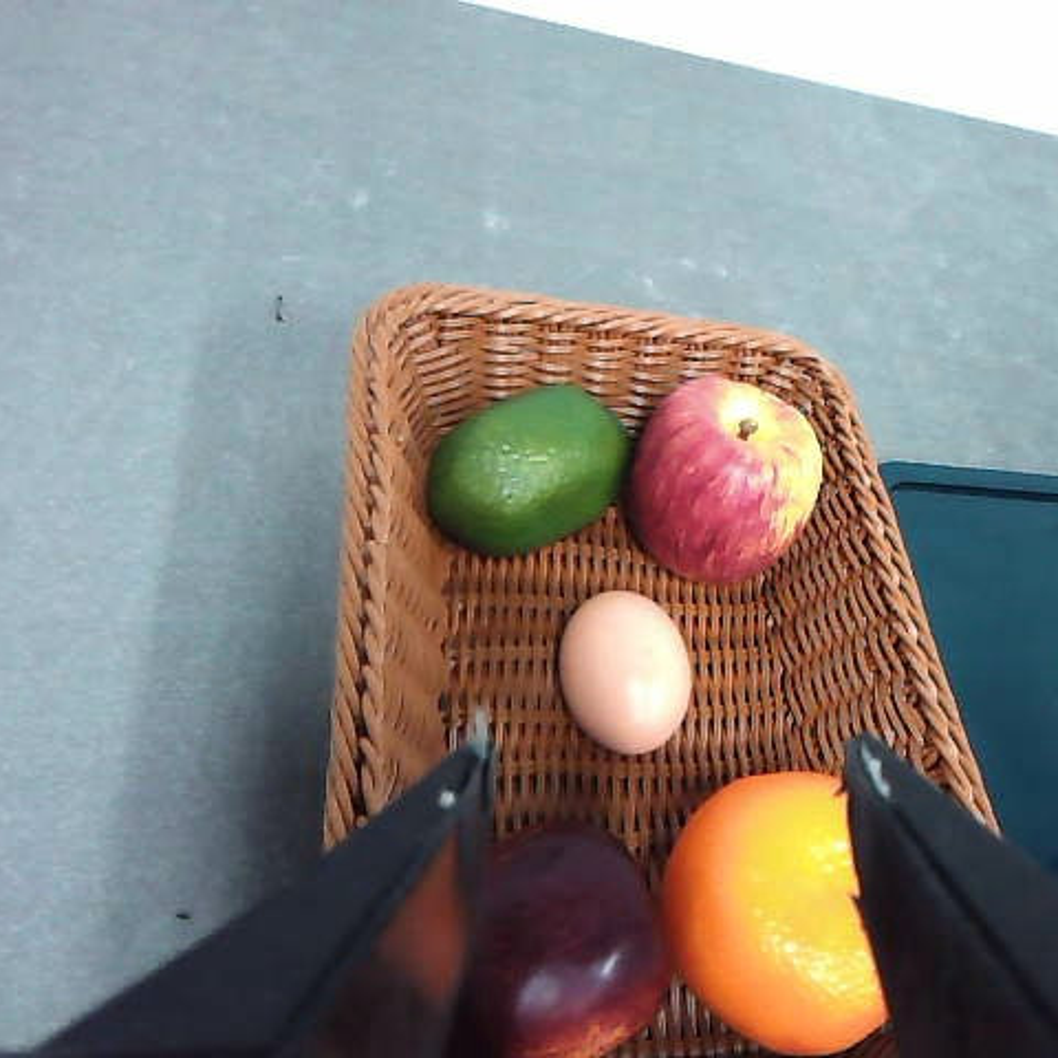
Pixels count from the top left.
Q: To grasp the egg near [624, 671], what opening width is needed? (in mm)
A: around 44mm
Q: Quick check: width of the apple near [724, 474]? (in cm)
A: around 6.9cm
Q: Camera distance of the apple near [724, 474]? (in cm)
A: around 35.1cm
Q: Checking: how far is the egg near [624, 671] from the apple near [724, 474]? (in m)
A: around 0.077m
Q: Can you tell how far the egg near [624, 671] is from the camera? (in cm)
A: around 32.7cm
